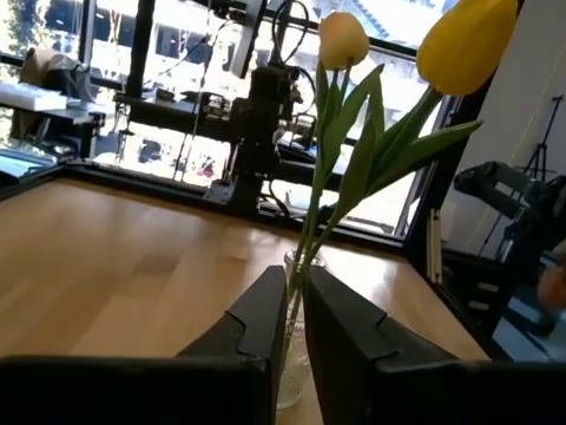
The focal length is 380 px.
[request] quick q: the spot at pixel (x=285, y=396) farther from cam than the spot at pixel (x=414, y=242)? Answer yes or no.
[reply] no
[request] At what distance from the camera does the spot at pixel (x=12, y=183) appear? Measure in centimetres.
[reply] 62.2 centimeters
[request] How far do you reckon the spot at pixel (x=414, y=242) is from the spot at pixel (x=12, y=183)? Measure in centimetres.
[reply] 79.5 centimeters
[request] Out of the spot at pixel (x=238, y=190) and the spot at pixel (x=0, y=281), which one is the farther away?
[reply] the spot at pixel (x=238, y=190)
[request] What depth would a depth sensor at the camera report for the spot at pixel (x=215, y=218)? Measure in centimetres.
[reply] 76.0 centimeters
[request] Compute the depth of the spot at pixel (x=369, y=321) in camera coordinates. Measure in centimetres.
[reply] 7.2 centimeters
